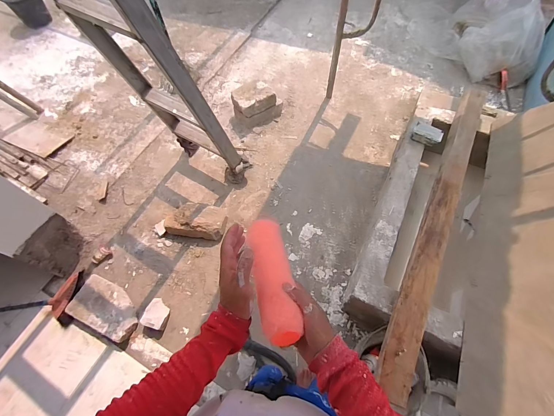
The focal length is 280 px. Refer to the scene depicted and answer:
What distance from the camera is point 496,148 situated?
4.703ft

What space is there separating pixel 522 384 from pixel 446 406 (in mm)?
385

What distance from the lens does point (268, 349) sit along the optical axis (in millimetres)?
1293

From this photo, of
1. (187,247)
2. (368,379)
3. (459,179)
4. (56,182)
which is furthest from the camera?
(56,182)

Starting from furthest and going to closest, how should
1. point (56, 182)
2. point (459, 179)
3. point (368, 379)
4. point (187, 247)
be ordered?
point (56, 182)
point (187, 247)
point (459, 179)
point (368, 379)

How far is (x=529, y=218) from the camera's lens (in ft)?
3.60

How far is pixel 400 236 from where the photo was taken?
153.4cm

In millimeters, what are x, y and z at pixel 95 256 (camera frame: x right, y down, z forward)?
(-978, 261, 1534)

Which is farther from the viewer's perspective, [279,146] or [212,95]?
[212,95]

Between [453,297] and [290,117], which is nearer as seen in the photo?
[453,297]

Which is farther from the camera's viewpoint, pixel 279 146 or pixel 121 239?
pixel 279 146

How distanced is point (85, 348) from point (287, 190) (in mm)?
1296

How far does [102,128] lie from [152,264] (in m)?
1.13

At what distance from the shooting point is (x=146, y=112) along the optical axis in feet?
6.68

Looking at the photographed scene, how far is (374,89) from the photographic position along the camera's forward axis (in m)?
2.15

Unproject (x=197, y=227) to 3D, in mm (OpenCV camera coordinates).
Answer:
(-419, 103, 1495)

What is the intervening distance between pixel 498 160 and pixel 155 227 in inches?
71.86

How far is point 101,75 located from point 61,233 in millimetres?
1540

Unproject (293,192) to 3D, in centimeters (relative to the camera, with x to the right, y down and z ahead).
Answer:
(9.9, -9.6, 171.6)

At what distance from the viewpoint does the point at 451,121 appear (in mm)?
1545

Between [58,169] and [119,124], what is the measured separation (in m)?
0.49

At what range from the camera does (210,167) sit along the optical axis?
1.83 metres

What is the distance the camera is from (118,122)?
2038mm
